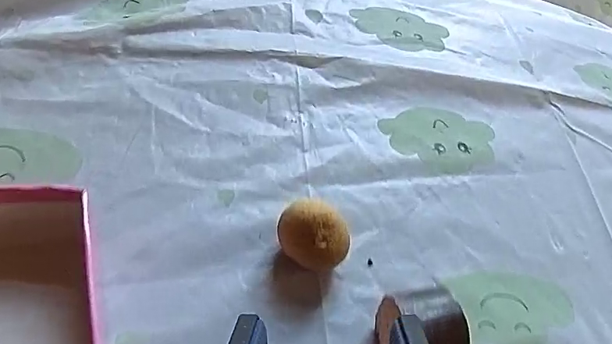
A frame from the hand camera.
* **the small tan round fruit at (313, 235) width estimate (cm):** 2.9
